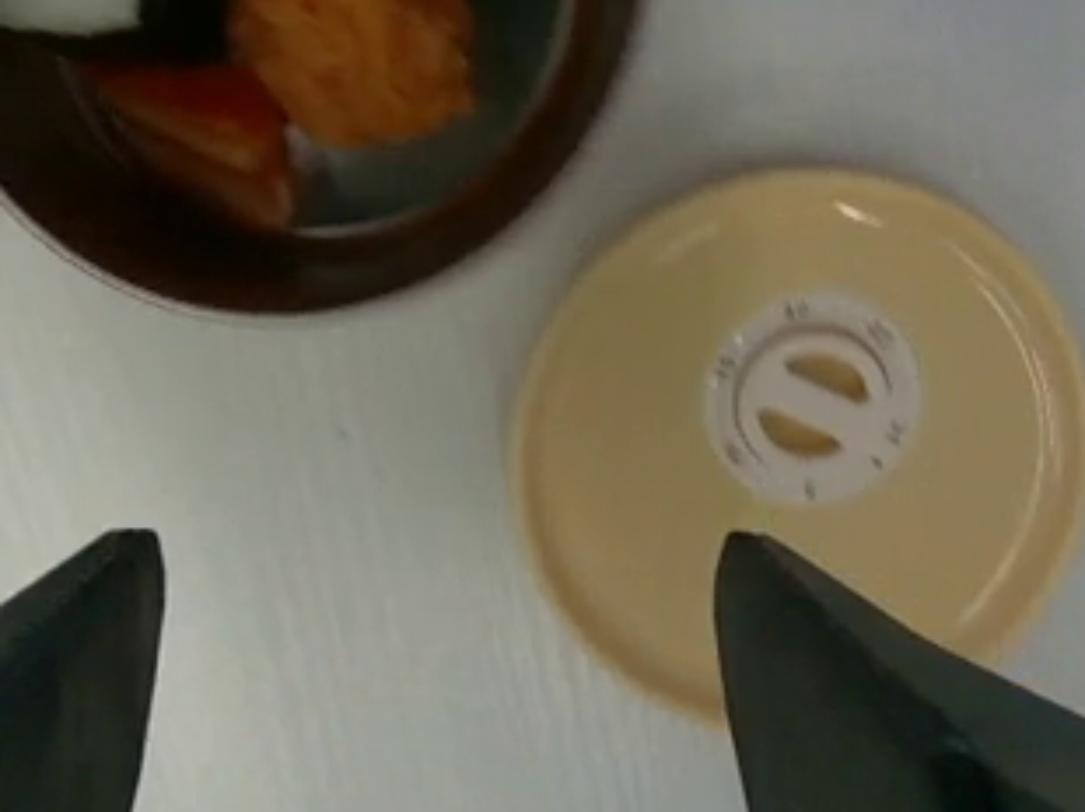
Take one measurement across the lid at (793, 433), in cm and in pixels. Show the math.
Physical size ~ 11.2 cm
Endpoints: (517, 490), (1083, 374)
Apparent size = sqrt((1083 - 517)**2 + (490 - 374)**2) = 578 px
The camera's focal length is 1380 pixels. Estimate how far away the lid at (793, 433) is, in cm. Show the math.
Distance from the camera = focal length * physical size / apparent size = 1380 * 11.2 / 578 = 26.7 cm
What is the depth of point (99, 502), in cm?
28.6
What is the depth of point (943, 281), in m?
0.265
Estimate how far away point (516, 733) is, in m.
0.296
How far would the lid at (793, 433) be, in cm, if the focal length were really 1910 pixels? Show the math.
Distance from the camera = focal length * physical size / apparent size = 1910 * 11.2 / 578 = 37.0 cm
